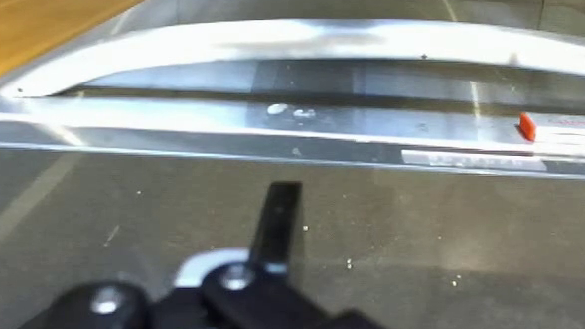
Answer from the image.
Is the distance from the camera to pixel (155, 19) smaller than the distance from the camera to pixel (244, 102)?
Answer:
no
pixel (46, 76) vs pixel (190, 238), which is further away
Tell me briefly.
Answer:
Of pixel (46, 76) and pixel (190, 238), the one with the larger depth is pixel (46, 76).
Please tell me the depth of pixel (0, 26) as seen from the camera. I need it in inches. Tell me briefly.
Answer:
The z-distance from the camera to pixel (0, 26) is 31.8 in.
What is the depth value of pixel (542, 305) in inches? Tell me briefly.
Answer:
The distance from the camera to pixel (542, 305) is 15.4 in.
